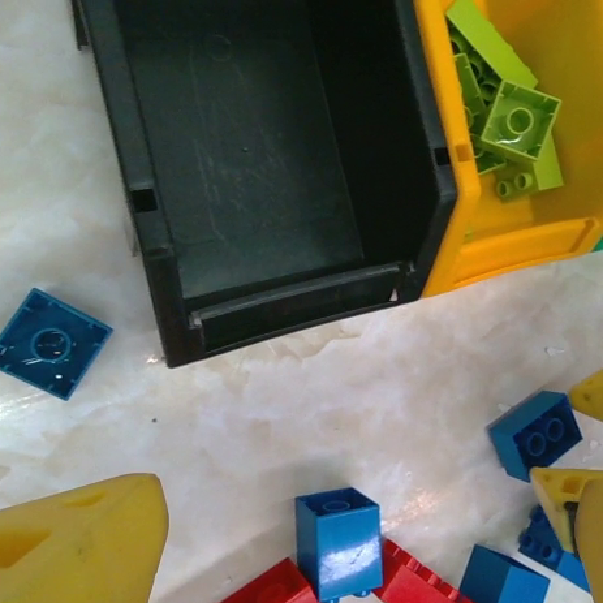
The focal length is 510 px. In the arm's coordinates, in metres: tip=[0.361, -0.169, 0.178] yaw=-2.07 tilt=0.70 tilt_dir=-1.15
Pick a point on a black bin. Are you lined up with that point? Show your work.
Black bin: pixel (246, 143)
Spot straight below the gripper: (211, 416)
Error right in the picture ≈ 0.010 m
Error up in the picture ≈ 0.130 m
Picture right, in the arm's axes = (cos(yaw), sin(yaw)) = (cos(-2.07), sin(-2.07)) = (-0.479, -0.878)
Picture up, in the arm's axes = (-sin(yaw), cos(yaw)) = (0.878, -0.479)
Move = error right × picture right + error up × picture up = 0.010 × (-0.479, -0.878) + 0.130 × (0.878, -0.479) = (0.109, -0.071) m
Goal = tip + move = (0.361, -0.169) + (0.109, -0.071) = (0.470, -0.240) m
Length of the move = √(0.109² + (-0.071)²) = 0.130 m
Lined up (within 0.02 m)? 0.130 ≥ 0.02, so no
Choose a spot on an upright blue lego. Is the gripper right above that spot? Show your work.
Upright blue lego: pixel (337, 541)
Spot straight below the gripper: (211, 416)
Error right in the picture ≈ 0.050 m
Error up in the picture ≈ -0.055 m
Picture right, in the arm's axes = (cos(yaw), sin(yaw)) = (cos(-2.07), sin(-2.07)) = (-0.479, -0.878)
Picture up, in the arm's axes = (-sin(yaw), cos(yaw)) = (0.878, -0.479)
Move = error right × picture right + error up × picture up = 0.050 × (-0.479, -0.878) + (-0.055) × (0.878, -0.479) = (-0.072, -0.018) m
Goal = tip + move = (0.361, -0.169) + (-0.072, -0.018) = (0.289, -0.187) m
Length of the move = √((-0.072)² + (-0.018)²) = 0.074 m
Lined up (within 0.02 m)? 0.074 ≥ 0.02, so no
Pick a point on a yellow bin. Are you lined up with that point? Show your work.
Yellow bin: pixel (520, 248)
Spot straight below the gripper: (211, 416)
Error right in the picture ≈ 0.146 m
Error up in the picture ≈ 0.085 m
Picture right, in the arm's axes = (cos(yaw), sin(yaw)) = (cos(-2.07), sin(-2.07)) = (-0.479, -0.878)
Picture up, in the arm's axes = (-sin(yaw), cos(yaw)) = (0.878, -0.479)
Move = error right × picture right + error up × picture up = 0.146 × (-0.479, -0.878) + 0.085 × (0.878, -0.479) = (0.005, -0.169) m
Goal = tip + move = (0.361, -0.169) + (0.005, -0.169) = (0.366, -0.338) m
Length of the move = √(0.005² + (-0.169)²) = 0.169 m
Lined up (within 0.02 m)? 0.169 ≥ 0.02, so no
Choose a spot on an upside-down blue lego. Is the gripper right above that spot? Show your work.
Upside-down blue lego: pixel (533, 434)
Spot straight below the gripper: (211, 416)
Error right in the picture ≈ 0.173 m
Error up in the picture ≈ -0.015 m
Picture right, in the arm's axes = (cos(yaw), sin(yaw)) = (cos(-2.07), sin(-2.07)) = (-0.479, -0.878)
Picture up, in the arm's axes = (-sin(yaw), cos(yaw)) = (0.878, -0.479)
Move = error right × picture right + error up × picture up = 0.173 × (-0.479, -0.878) + (-0.015) × (0.878, -0.479) = (-0.096, -0.145) m
Goal = tip + move = (0.361, -0.169) + (-0.096, -0.145) = (0.265, -0.314) m
Length of the move = √((-0.096)² + (-0.145)²) = 0.174 m
Lined up (within 0.02 m)? 0.174 ≥ 0.02, so no
